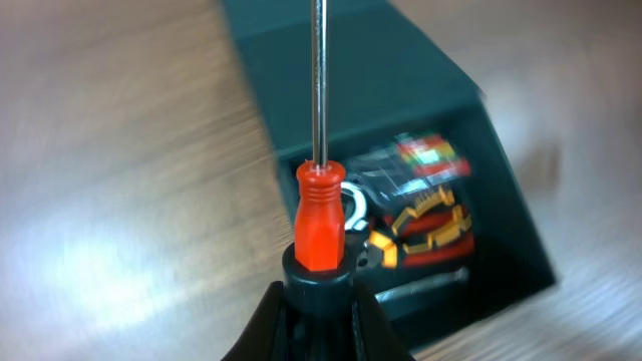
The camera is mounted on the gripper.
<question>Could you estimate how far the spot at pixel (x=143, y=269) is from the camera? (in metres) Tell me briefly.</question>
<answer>From the viewpoint of this photo, the spot at pixel (x=143, y=269) is 0.309 m away.</answer>
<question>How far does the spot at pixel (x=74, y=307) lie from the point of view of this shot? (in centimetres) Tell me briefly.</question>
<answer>In this image, the depth of the spot at pixel (x=74, y=307) is roughly 29.6 cm.</answer>
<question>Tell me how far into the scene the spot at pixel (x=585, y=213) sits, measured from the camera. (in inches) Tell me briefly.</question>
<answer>The depth of the spot at pixel (x=585, y=213) is 14.9 in.</answer>
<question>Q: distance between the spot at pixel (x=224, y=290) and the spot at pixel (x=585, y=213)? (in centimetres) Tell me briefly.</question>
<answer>Straight-line distance, the spot at pixel (x=224, y=290) to the spot at pixel (x=585, y=213): 41.5 cm.</answer>
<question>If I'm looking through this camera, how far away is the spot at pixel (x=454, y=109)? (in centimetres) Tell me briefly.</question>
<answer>The spot at pixel (x=454, y=109) appears at a camera distance of 29.8 cm.</answer>
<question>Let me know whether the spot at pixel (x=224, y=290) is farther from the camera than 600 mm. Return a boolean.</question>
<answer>False</answer>
